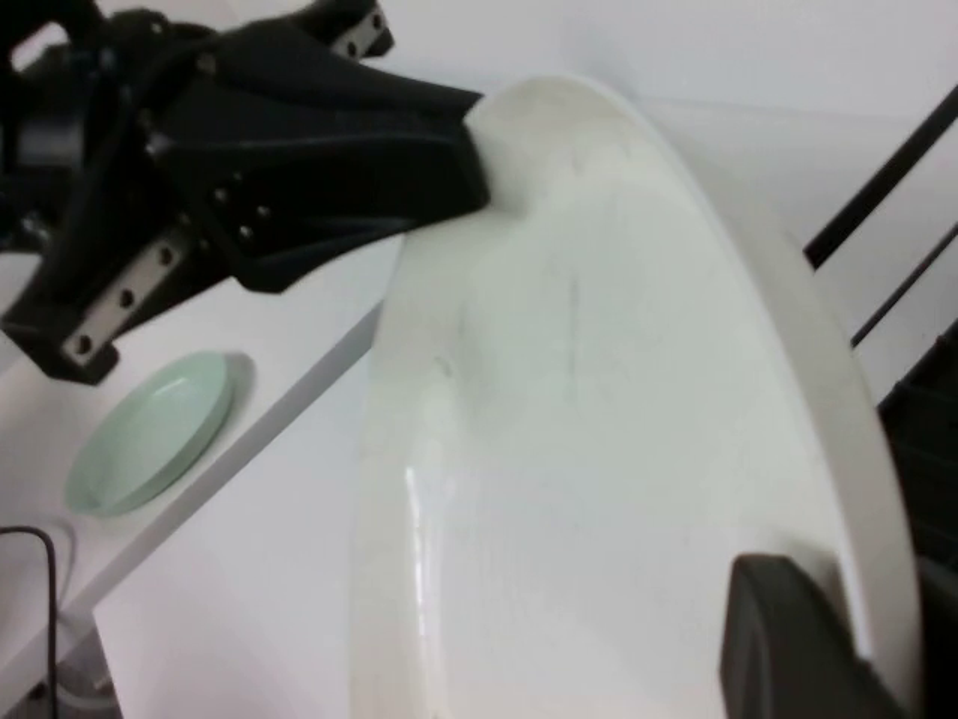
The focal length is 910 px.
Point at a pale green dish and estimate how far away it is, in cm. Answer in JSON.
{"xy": [148, 433], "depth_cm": 76.0}
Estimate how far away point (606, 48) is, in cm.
66.5
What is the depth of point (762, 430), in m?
0.133
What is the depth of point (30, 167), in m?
0.206
